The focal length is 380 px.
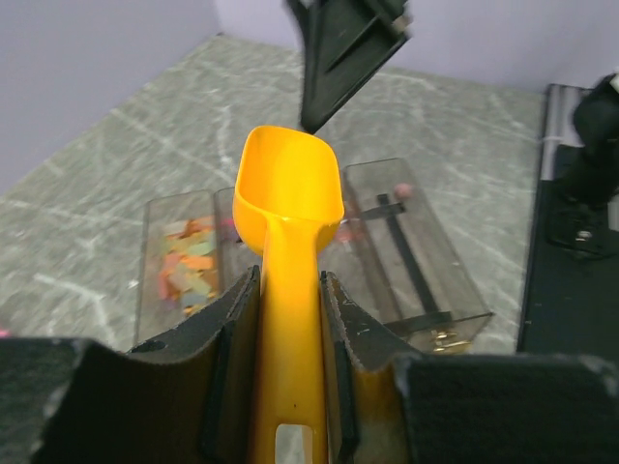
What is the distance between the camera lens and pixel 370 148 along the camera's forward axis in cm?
58.3

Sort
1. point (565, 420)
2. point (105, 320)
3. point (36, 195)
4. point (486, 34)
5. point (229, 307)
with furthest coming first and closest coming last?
point (486, 34) → point (36, 195) → point (105, 320) → point (229, 307) → point (565, 420)

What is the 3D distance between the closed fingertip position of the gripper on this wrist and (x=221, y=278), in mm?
310

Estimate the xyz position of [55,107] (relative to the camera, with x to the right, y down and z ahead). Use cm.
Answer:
(-39.7, -19.9, 58.9)

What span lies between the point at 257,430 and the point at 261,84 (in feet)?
2.312

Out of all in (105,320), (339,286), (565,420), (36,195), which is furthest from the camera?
(36,195)

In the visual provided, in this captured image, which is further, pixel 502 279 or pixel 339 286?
pixel 502 279

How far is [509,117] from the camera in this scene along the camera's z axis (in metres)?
0.625

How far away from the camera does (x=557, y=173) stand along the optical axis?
20.59 inches

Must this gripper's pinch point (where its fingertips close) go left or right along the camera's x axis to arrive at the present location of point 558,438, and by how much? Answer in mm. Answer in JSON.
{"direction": "right", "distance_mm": 26}

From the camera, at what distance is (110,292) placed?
436 millimetres

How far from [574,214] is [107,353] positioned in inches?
22.29

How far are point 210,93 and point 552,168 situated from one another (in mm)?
580

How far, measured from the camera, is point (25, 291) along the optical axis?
44.1cm

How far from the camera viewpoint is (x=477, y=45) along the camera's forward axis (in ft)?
2.233

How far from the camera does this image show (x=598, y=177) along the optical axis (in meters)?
0.446

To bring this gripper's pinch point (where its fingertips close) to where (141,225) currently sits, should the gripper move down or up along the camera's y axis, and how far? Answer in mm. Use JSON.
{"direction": "up", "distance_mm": 29}

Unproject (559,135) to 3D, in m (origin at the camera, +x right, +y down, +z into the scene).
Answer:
(0.392, -0.154, 0.585)

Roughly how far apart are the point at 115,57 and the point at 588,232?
30.45 inches

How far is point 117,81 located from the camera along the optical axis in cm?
67.6

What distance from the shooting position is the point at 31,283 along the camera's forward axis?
448 millimetres

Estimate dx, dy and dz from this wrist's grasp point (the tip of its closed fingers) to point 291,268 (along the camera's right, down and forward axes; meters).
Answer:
(0.000, -0.005, -0.004)

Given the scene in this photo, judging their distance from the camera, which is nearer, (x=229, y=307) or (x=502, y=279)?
(x=229, y=307)

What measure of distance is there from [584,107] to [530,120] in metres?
0.201

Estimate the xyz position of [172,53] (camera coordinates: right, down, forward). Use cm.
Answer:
(-28.0, -37.4, 77.6)

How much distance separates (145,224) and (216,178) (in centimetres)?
12.0
